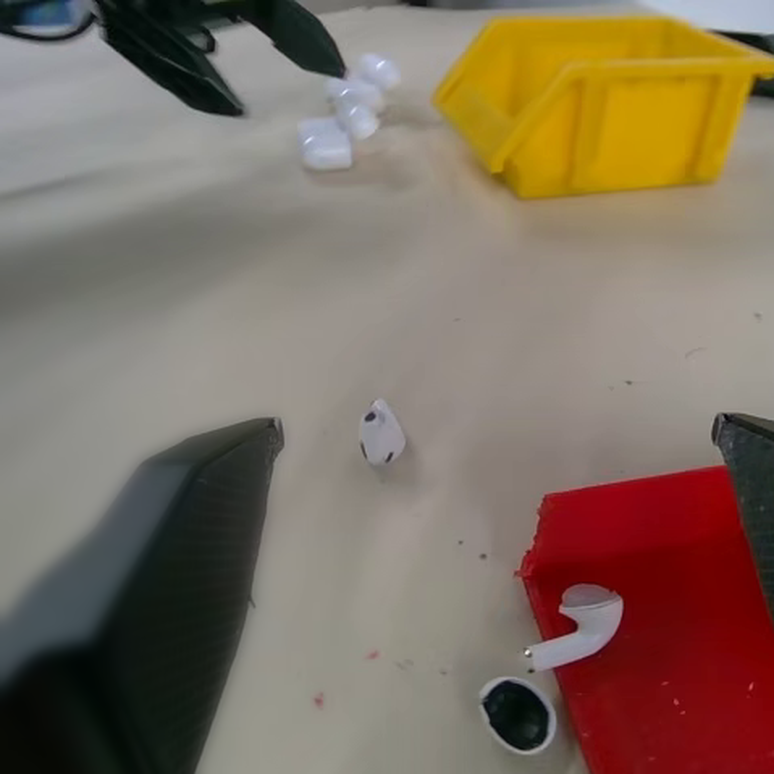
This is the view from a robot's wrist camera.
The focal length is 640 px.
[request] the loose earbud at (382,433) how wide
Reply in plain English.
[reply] Around 0.016 metres, I'd say.
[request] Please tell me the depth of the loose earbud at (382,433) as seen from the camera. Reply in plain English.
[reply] Its depth is about 0.228 metres.
